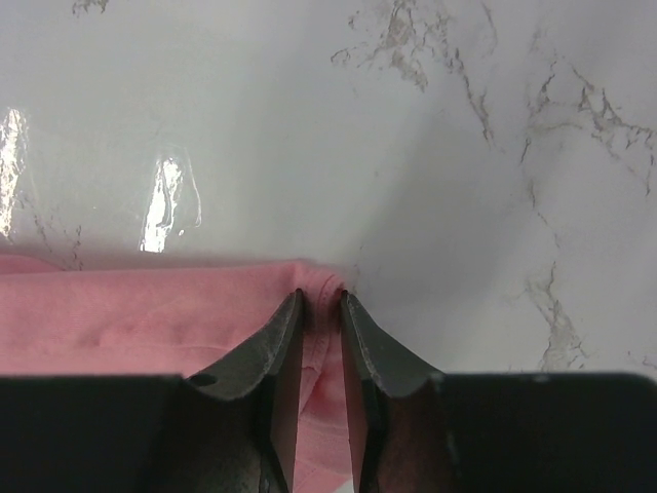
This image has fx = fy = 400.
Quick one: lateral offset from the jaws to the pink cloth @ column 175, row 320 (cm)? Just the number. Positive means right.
-5.7
